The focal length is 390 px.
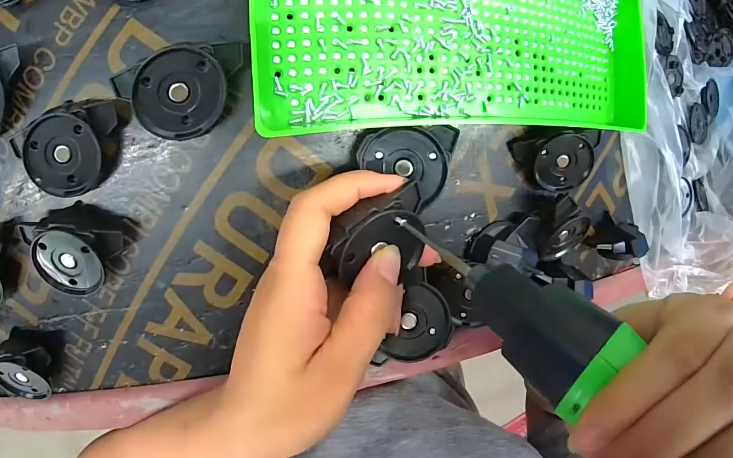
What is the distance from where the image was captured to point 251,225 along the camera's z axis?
0.194m

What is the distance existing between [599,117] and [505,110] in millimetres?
86

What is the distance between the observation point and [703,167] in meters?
0.296

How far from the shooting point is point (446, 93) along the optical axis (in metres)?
0.191

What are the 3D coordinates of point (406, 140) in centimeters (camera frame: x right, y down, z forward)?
(2.0, -4.3, 18.7)

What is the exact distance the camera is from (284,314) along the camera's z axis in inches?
5.53

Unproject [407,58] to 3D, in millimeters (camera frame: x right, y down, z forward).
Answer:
(20, -85, 179)

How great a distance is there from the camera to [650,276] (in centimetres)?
29.3

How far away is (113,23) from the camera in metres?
0.143

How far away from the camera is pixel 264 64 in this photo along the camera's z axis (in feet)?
0.535

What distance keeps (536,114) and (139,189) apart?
22.6 cm

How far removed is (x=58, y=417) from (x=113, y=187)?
6.48 inches

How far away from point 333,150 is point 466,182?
8.1 centimetres

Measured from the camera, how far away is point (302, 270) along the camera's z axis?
0.145 metres

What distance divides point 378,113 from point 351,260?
0.241 feet

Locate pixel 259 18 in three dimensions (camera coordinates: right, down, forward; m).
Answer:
(-0.048, -0.097, 0.155)

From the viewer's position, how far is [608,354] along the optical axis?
0.084 metres

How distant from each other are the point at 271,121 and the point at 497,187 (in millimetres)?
141
